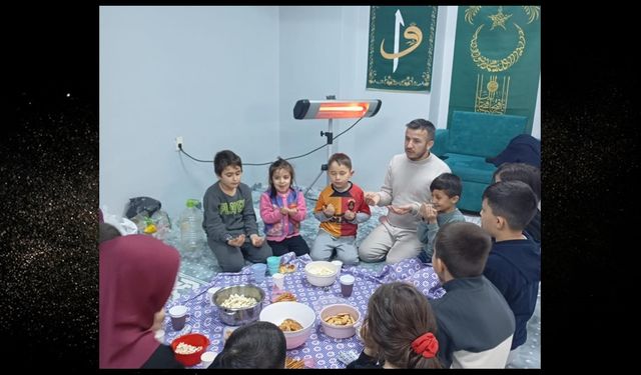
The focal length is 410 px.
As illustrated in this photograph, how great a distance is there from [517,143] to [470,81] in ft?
3.16

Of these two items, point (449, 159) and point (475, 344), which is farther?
point (449, 159)

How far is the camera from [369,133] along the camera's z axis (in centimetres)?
331

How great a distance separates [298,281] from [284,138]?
6.28 feet

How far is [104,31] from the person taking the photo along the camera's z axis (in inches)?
82.4

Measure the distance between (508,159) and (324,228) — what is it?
1.23 m

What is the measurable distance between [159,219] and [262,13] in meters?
1.78

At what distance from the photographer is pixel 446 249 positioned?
118 cm

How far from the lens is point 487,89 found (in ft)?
10.5

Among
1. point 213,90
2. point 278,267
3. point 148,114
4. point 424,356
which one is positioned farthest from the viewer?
point 213,90

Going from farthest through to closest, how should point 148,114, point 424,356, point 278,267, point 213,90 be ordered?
point 213,90 > point 148,114 > point 278,267 > point 424,356

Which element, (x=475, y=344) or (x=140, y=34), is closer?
(x=475, y=344)

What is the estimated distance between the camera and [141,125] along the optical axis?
2.38 m

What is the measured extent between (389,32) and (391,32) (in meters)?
0.01

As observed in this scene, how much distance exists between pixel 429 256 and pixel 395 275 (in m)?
0.23

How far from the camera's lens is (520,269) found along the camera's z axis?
1276 mm

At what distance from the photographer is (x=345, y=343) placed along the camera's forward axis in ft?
4.77

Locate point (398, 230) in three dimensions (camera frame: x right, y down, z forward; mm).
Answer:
(434, 241, 2293)

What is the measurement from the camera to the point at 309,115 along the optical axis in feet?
8.77

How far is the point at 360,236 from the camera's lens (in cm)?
261

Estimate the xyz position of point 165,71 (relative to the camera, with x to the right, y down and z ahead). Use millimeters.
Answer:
(-934, -701, 2477)

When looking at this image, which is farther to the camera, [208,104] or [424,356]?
[208,104]

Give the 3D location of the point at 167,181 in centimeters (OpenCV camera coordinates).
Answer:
(-98, -4, 264)
